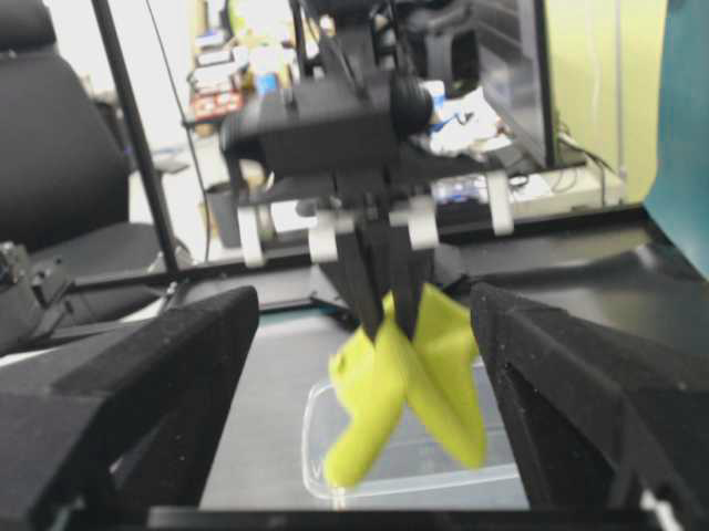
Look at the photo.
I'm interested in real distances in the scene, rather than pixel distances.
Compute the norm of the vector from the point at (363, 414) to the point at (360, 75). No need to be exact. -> 0.16m
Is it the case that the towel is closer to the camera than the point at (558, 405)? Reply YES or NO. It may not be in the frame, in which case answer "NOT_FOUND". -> NO
